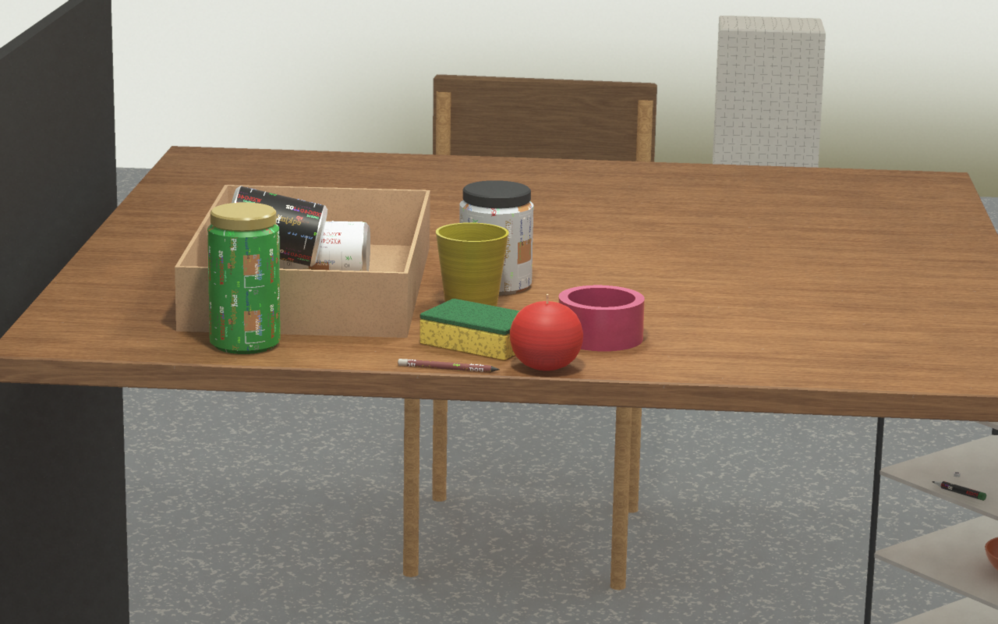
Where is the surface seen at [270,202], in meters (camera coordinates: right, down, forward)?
(-0.266, -0.128, 2.831)

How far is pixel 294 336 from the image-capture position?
2.710m

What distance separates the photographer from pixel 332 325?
8.898 feet

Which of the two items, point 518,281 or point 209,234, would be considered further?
point 518,281

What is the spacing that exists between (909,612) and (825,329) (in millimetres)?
1663

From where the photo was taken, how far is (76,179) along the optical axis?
3.371 m

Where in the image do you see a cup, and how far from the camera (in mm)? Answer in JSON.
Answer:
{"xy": [472, 260], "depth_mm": 2766}

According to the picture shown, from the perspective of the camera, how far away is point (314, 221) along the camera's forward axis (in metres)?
2.827

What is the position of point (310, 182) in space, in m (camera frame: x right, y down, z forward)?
(-0.264, -0.182, 3.394)

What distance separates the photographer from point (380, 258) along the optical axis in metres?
3.012

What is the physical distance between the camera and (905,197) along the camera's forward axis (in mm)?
3368

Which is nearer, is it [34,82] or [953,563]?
[34,82]

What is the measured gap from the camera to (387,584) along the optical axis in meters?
4.390

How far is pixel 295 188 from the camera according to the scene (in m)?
3.056

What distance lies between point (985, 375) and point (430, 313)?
60.9 centimetres

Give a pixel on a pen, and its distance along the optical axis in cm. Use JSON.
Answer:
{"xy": [447, 365], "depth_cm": 260.4}

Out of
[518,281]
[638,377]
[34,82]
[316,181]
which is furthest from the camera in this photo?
[316,181]

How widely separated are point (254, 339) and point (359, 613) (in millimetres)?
1704

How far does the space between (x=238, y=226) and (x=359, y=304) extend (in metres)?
0.181
